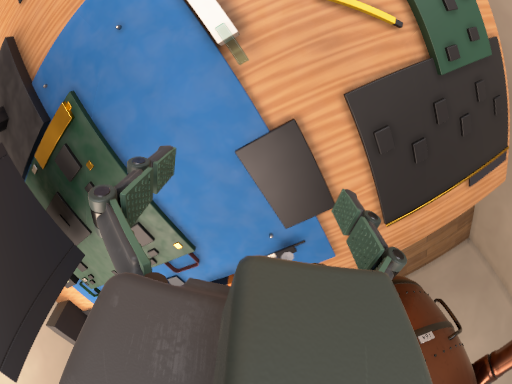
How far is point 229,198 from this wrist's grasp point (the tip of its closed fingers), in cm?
19.5

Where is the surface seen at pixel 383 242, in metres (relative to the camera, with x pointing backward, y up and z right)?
(-0.119, -0.032, 0.081)

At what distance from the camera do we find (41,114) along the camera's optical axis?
0.843 feet

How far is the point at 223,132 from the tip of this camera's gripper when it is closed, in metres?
0.160

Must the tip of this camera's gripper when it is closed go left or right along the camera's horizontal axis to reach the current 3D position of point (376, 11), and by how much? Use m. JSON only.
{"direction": "right", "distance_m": 0.164}

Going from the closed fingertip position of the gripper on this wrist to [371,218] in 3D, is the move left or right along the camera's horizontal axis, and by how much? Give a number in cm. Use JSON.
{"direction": "right", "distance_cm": 7.9}

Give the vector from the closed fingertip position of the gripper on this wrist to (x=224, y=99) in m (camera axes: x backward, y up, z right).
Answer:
(-0.106, 0.118, -0.046)

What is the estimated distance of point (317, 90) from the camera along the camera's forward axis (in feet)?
0.899

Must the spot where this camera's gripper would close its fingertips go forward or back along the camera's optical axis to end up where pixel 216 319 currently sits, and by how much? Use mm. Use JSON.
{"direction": "back", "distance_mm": 131}

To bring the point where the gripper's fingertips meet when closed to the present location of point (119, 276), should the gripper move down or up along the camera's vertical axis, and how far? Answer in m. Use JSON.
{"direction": "down", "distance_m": 0.030}

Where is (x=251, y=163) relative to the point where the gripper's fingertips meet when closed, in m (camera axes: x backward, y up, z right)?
(-0.151, 0.034, -0.009)

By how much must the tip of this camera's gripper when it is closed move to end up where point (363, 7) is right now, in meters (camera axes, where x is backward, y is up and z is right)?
(-0.021, 0.242, 0.144)

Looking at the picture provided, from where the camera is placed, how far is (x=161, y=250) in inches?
16.43

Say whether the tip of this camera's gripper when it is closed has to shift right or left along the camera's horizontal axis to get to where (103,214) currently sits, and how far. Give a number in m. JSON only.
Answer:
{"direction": "left", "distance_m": 0.076}

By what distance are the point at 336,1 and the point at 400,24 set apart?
10.3 cm

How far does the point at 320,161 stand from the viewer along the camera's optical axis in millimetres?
330

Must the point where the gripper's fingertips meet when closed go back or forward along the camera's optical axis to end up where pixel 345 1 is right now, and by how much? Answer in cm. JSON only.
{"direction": "forward", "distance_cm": 2.1}

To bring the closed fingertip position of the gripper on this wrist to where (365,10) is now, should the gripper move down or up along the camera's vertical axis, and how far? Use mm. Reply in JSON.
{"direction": "up", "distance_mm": 239}
